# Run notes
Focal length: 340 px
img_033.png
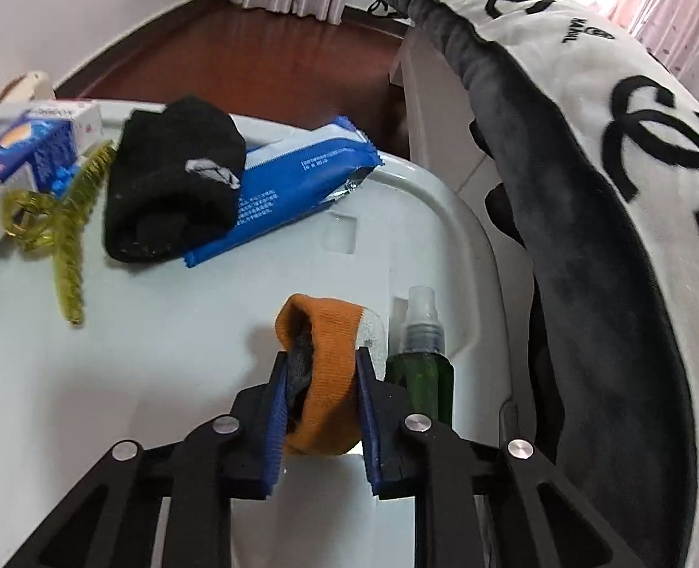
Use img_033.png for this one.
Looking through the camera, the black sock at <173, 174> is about 12.0 cm away.
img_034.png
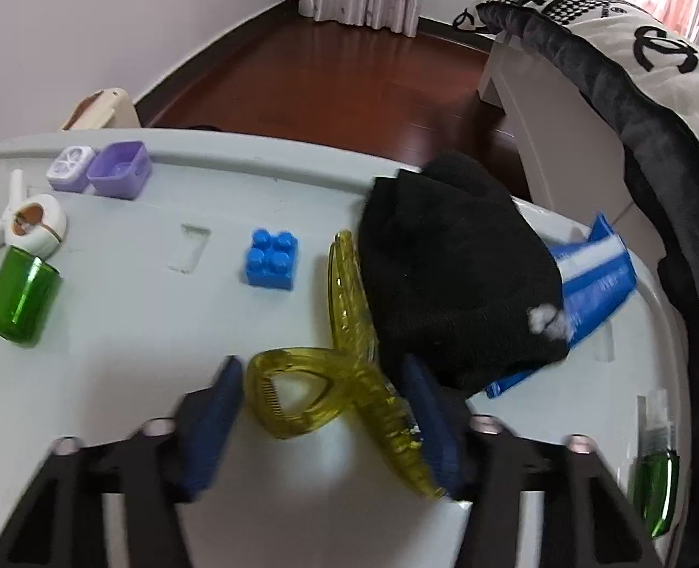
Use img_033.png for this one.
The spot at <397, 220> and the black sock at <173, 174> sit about 13.1 cm from each other.
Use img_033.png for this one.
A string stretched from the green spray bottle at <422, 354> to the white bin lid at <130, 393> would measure 12.8 cm.
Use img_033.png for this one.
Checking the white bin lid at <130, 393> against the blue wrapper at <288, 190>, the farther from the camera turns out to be the blue wrapper.
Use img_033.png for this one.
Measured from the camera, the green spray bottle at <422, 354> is 14.1 cm away.
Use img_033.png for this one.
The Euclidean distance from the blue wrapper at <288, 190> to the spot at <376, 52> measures 147.1 cm.
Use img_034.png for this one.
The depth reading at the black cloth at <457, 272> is 11.2 cm.
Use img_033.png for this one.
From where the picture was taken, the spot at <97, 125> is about 16.1 cm away.
